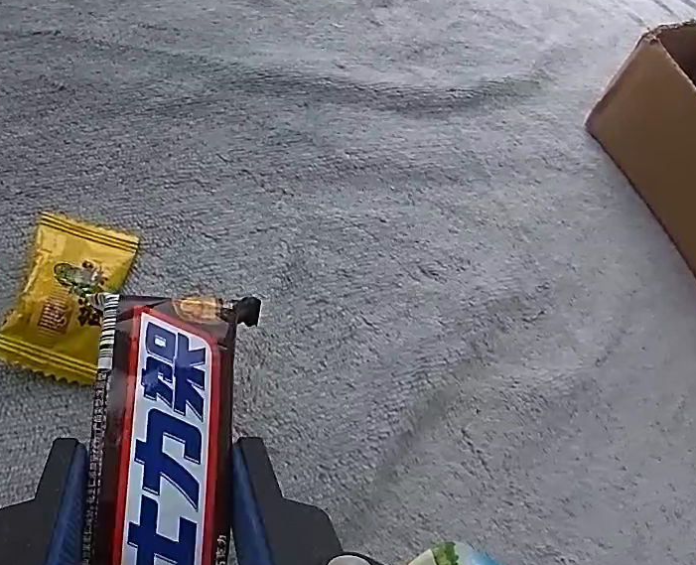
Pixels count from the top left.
Looking at this photo, is the brown chocolate bar at (x=171, y=434) or the point at (x=23, y=75) farther from where the picture was taken? point at (x=23, y=75)
From this vantage point, how far off is the yellow candy packet at (x=67, y=300), in centimetres? Just the number. 13.8
If I'm looking through this camera, how far away is the point at (x=416, y=404), in centimetres? Just the number. 17.3
